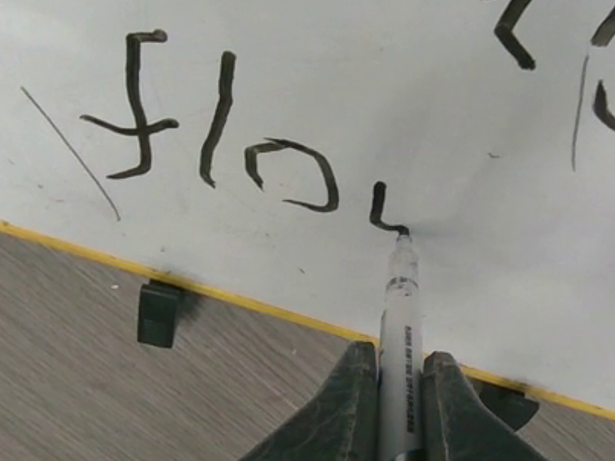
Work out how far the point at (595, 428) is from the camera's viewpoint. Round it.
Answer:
~11 in
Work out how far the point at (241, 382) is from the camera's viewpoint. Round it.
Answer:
~11 in
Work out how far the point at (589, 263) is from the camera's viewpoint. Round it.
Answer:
~7 in
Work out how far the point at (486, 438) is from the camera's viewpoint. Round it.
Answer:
~3 in
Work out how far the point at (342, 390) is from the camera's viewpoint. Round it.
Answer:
~4 in
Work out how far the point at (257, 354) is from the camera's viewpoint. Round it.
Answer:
~11 in
